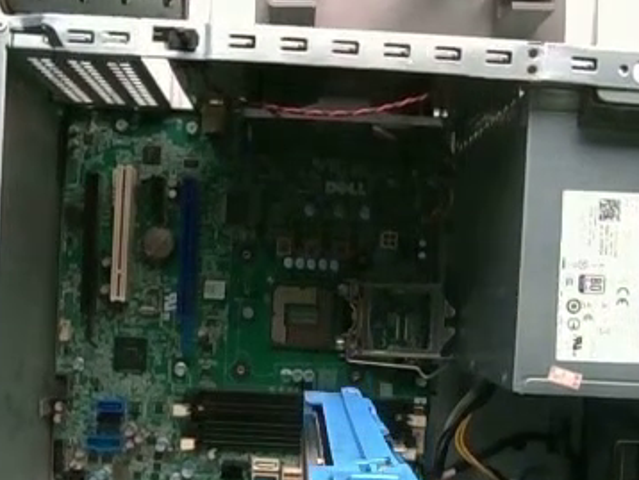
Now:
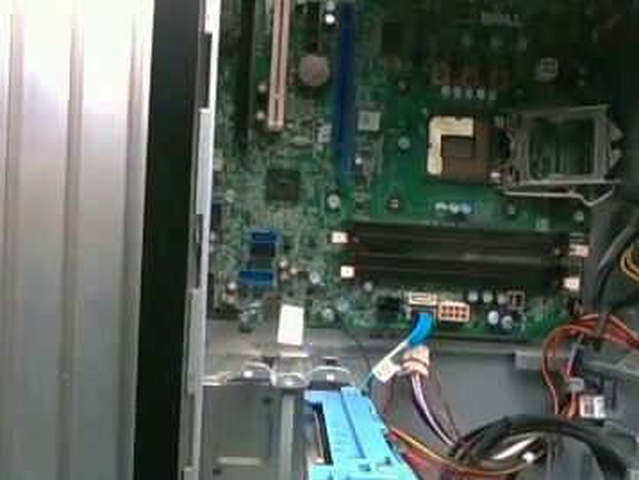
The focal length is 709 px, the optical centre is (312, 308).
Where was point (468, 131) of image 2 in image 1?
[312, 299]
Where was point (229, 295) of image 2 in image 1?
[78, 460]
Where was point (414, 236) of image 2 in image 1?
[258, 403]
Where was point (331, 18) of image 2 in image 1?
[173, 193]
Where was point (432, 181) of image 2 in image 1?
[277, 348]
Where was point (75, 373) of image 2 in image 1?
out of view
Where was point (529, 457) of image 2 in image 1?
out of view
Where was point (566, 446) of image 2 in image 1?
out of view
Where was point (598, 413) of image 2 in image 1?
out of view
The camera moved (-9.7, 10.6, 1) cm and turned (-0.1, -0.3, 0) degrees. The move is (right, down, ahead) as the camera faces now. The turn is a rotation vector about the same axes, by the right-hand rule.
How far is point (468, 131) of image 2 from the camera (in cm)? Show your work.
In image 1: (312, 299)
Lens distortion: small
With the camera's turn undone = (312, 299) rotated by (0.1, 0.3, 0) degrees = (316, 298)
Shift in y = 298 - 131 = 167 px
Pixels from centre = 298 - 308 = -10 px
Depth = (focal length * move down - pixels from centre * move ahead) / shift = (709 * 10.6 - (-10) * 1) / 167 = (7515.4 - (-10)) / 167 = 7525.4 / 167 = 45.1 cm
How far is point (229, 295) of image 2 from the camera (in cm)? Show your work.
In image 1: (78, 460)
Lens distortion: small
With the camera's turn undone = (78, 460) rotated by (0.1, 0.3, 0) degrees = (82, 458)
Shift in y = 458 - 295 = 163 px
Pixels from centre = 458 - 308 = 150 px
Depth = (focal length * move down - pixels from centre * move ahead) / shift = (709 * 10.6 - 150 * 1) / 163 = (7515.4 - 150) / 163 = 7365.4 / 163 = 45.2 cm
